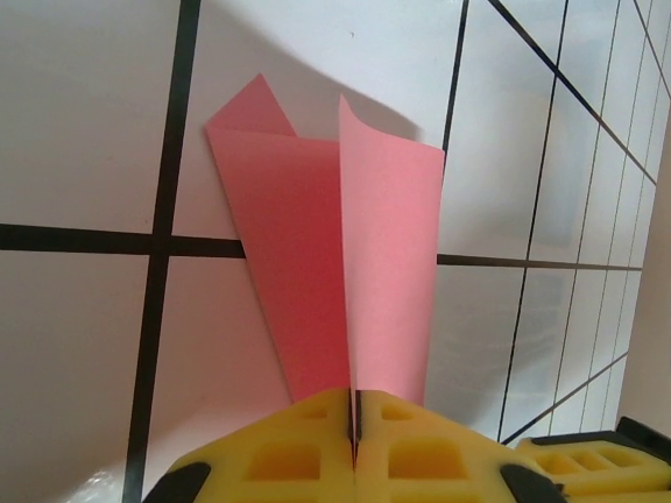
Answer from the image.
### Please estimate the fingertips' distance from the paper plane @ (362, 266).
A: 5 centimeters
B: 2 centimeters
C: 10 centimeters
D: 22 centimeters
A: 5 centimeters

